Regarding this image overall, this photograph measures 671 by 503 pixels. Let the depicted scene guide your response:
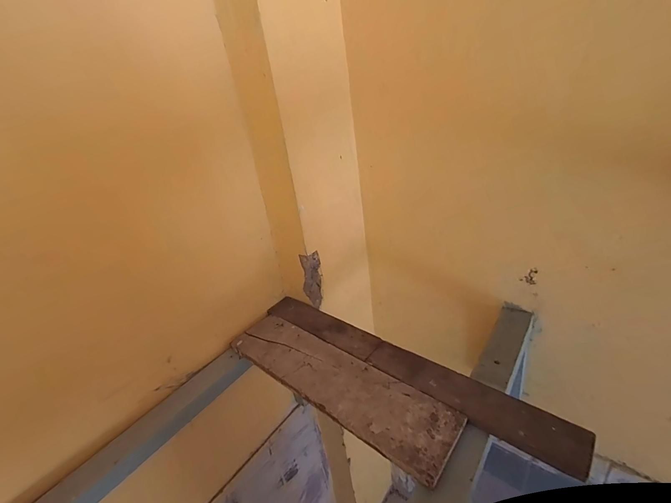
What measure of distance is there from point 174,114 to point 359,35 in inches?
16.65

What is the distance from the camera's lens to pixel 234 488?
2.684ft

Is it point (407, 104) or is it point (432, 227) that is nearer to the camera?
point (407, 104)

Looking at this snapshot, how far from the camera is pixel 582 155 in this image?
0.56 m

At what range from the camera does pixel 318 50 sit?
67.1 cm

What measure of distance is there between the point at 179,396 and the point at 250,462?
1.131 ft

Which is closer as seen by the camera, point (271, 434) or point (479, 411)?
point (479, 411)

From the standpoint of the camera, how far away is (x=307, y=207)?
711 mm

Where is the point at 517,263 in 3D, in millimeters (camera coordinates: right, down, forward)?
(391, 27, 685)

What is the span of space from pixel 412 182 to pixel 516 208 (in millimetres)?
234

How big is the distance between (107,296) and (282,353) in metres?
0.33

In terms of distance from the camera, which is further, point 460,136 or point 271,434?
point 271,434

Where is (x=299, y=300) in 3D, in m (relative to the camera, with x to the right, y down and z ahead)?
(-0.091, 0.126, 0.816)

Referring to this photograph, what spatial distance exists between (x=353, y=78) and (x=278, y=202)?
1.109ft

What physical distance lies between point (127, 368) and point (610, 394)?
38.42 inches

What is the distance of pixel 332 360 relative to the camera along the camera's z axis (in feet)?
2.07

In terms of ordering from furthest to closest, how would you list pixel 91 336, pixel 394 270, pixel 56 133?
pixel 394 270
pixel 91 336
pixel 56 133

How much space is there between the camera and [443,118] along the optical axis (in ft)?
2.23

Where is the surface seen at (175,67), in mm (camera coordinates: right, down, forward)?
(-288, -331, 571)

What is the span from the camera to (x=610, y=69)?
505mm

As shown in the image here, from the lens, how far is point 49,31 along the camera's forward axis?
1.397 ft

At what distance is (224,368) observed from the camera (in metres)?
0.68

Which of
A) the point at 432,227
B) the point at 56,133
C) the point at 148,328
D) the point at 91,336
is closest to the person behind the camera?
the point at 56,133
